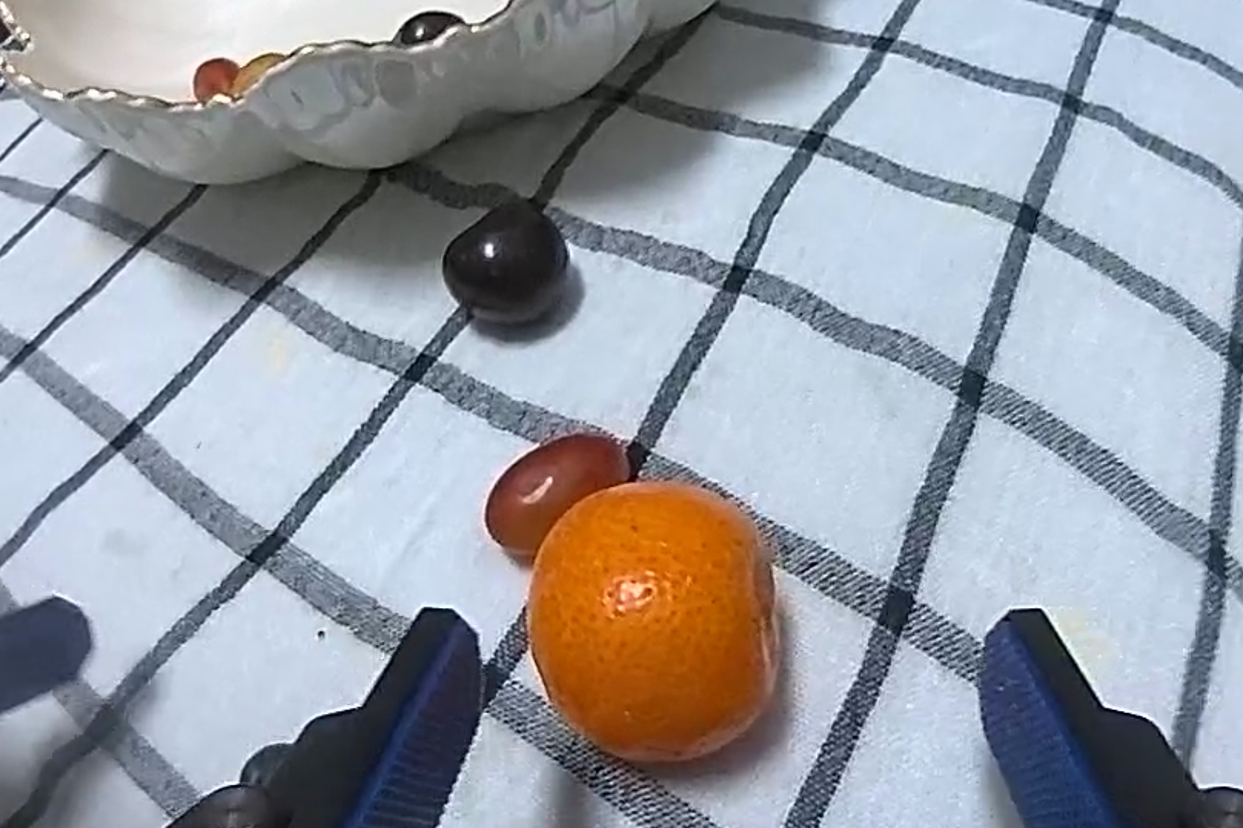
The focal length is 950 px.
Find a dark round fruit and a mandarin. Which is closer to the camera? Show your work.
Dark round fruit: at (506, 269), depth ≈ 20.3 cm
Mandarin: at (652, 595), depth ≈ 12.9 cm
Compare the depths: 12.9 < 20.3
Closer to the camera: mandarin
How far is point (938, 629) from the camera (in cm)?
15.9
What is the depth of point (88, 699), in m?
0.16
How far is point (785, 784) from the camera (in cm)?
14.5
